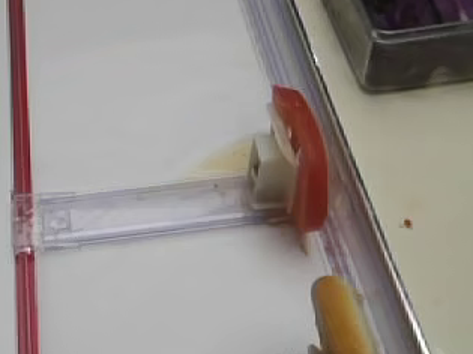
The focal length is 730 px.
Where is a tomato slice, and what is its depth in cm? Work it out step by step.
Pixel: (308, 207)
Endpoints: (294, 90), (316, 230)
Size in the image = sqrt((316 - 294)^2 + (230 - 90)^2) = 142 px
Physical size ≈ 7.5 cm
Depth = focal length * physical size / size in the image = 730 * 7.5 / 142 = 38.6 cm
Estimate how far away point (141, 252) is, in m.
0.401
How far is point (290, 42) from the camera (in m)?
0.490
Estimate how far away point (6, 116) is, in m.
0.466
